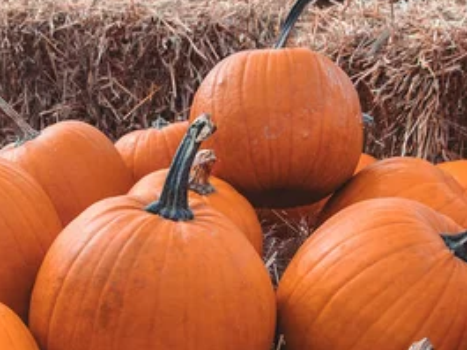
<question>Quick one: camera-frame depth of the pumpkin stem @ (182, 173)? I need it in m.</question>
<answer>1.281</answer>
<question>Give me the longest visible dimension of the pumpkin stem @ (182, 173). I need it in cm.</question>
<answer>11.9</answer>
